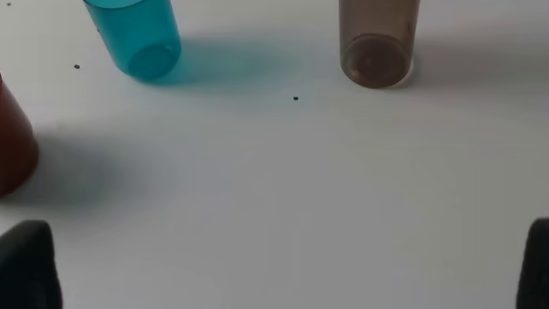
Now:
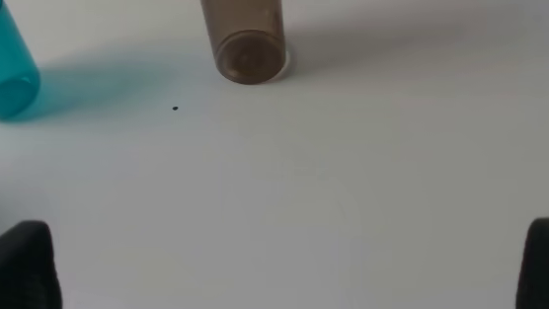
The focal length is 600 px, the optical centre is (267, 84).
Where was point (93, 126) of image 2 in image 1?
[220, 101]
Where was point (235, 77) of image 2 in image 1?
[356, 78]
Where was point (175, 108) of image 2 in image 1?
[294, 98]
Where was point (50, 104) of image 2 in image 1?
[185, 73]
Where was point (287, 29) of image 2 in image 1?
[417, 38]
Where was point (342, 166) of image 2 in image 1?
[449, 187]
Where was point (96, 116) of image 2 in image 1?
[223, 92]
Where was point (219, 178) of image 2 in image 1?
[328, 174]
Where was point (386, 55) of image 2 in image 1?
[514, 83]
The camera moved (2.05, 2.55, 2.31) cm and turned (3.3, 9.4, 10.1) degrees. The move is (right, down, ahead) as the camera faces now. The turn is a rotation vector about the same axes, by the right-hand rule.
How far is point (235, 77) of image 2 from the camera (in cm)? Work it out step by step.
In image 1: (356, 78)
Lens distortion: small
Corrected for the turn = (356, 78) rotated by (-3.3, -9.4, -10.1) degrees = (258, 106)
Shift in y = 106 - 77 = 29 px
Pixels from centre = 106 - 84 = 22 px
Depth = (focal length × move down - pixels from centre × move ahead) / shift = (600 × 2.55 - 22 × 2.31) / 29 = (1530 - 50.82) / 29 = 1479.18 / 29 = 51.0 cm
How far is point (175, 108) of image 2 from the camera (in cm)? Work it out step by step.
In image 1: (294, 98)
Lens distortion: small
Corrected for the turn = (294, 98) rotated by (-3.3, -9.4, -10.1) degrees = (201, 136)
Shift in y = 136 - 108 = 28 px
Pixels from centre = 136 - 84 = 52 px
Depth = (focal length × move down - pixels from centre × move ahead) / shift = (600 × 2.55 - 52 × 2.31) / 28 = (1530 - 120.12) / 28 = 1409.88 / 28 = 50.4 cm
